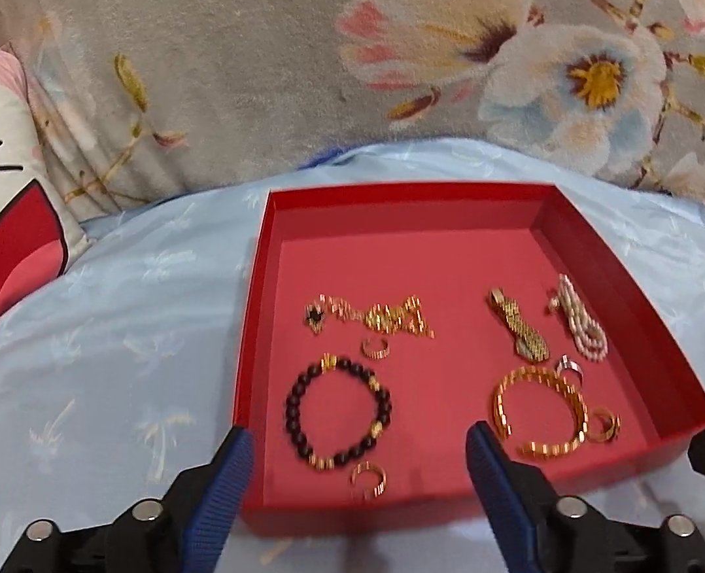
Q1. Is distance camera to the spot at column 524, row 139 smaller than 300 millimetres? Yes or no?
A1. no

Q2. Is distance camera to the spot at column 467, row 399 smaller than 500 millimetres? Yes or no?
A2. yes

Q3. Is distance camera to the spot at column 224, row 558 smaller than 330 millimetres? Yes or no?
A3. yes

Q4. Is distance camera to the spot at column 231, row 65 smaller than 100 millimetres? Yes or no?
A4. no

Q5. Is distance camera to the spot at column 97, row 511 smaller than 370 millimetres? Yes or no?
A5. yes

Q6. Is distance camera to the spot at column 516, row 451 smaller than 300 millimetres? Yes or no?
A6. yes

